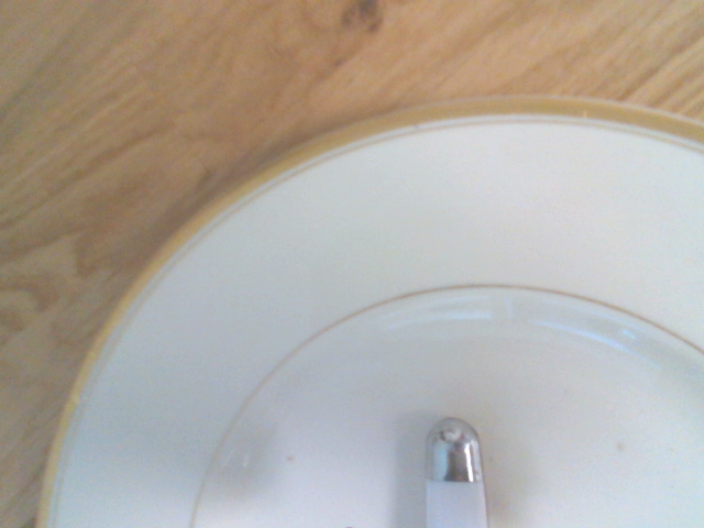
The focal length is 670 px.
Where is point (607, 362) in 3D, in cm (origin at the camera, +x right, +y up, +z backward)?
(6.5, -2.7, -17.2)

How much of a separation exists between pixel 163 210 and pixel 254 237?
0.044 m

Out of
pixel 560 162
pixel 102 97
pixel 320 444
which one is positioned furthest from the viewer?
pixel 102 97

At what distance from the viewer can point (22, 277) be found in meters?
0.217

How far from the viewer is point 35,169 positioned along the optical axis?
0.706 feet

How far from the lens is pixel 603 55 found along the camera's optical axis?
0.588 feet

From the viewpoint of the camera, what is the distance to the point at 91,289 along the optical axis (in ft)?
0.696

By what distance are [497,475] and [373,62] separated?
119 millimetres

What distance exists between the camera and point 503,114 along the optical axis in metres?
0.166

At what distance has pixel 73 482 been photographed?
18.7cm

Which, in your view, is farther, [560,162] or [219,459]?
[219,459]

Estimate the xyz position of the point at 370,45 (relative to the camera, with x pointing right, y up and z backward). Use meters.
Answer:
(0.005, 0.061, -0.192)

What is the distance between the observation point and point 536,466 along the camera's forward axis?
0.576 ft

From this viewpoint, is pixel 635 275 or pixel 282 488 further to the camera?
pixel 282 488

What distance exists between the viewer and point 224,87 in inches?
7.92

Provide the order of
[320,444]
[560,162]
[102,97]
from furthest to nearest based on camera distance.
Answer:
[102,97] > [320,444] > [560,162]

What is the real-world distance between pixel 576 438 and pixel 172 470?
0.357 feet

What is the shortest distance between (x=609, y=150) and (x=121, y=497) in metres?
0.158

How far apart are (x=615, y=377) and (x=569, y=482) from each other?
30mm

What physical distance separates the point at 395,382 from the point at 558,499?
0.051 meters

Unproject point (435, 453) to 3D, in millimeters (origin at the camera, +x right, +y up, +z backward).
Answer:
(22, -52, -178)

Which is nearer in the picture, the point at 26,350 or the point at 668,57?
the point at 668,57

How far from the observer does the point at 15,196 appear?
0.712 feet
